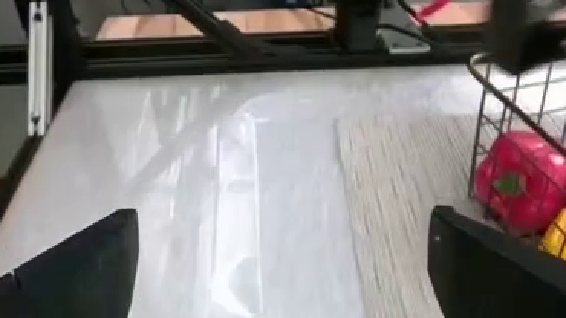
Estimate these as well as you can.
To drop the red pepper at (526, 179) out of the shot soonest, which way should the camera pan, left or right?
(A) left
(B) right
(A)

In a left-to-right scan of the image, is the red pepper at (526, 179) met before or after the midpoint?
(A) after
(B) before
(A)

